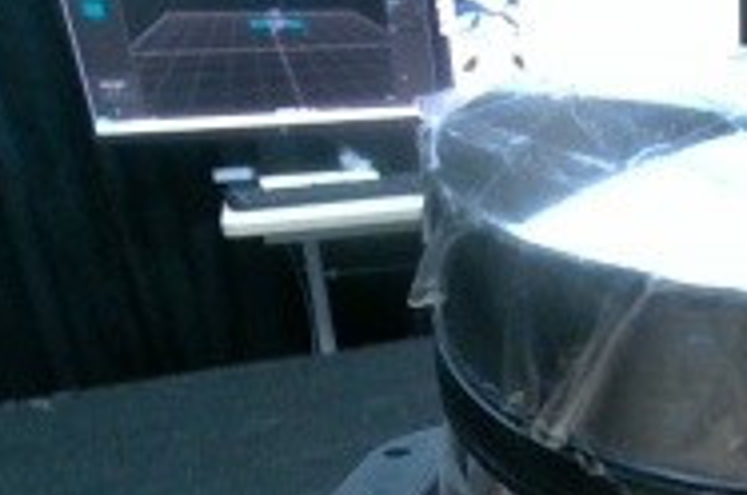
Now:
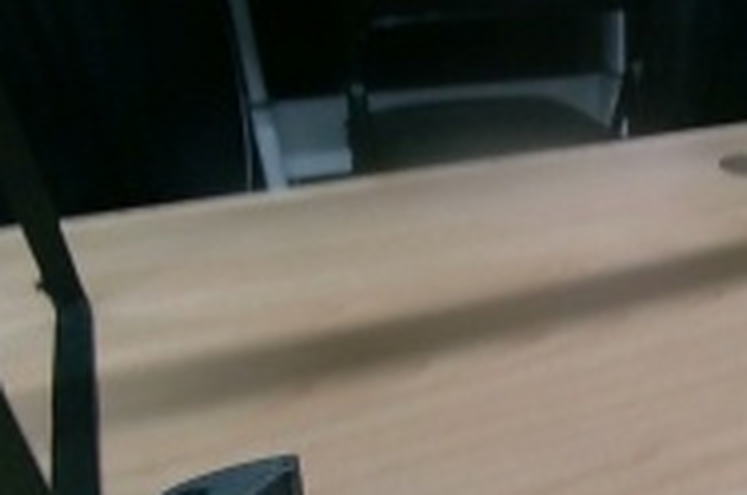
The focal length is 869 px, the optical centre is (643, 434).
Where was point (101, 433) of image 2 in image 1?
out of view
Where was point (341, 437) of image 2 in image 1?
out of view
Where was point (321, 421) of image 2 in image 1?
out of view
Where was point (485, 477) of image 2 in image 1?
out of view
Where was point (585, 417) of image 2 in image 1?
out of view
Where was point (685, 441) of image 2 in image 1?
out of view
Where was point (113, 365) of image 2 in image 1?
out of view
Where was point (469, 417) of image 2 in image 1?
out of view
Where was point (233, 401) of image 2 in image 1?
out of view
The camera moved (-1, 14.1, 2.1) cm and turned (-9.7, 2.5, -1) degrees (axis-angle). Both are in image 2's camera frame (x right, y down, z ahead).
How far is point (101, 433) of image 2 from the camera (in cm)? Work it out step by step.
Match in image 1: out of view, so can't triangulate
Estimated depth ≈ 22.7 cm
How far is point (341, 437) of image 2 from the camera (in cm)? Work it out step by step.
Match in image 1: out of view, so can't triangulate
Estimated depth ≈ 23.0 cm
